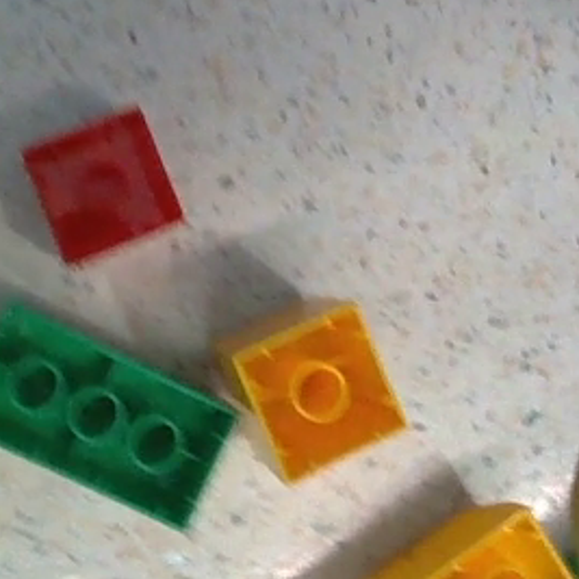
1. Does dragging the red lego located at <98, 176> rightward take it away from the middle of the image?
No
2. Within the frame, could more equal-width items be lined up side by side to the right of the red lego located at <98, 176> than to its left?
Yes
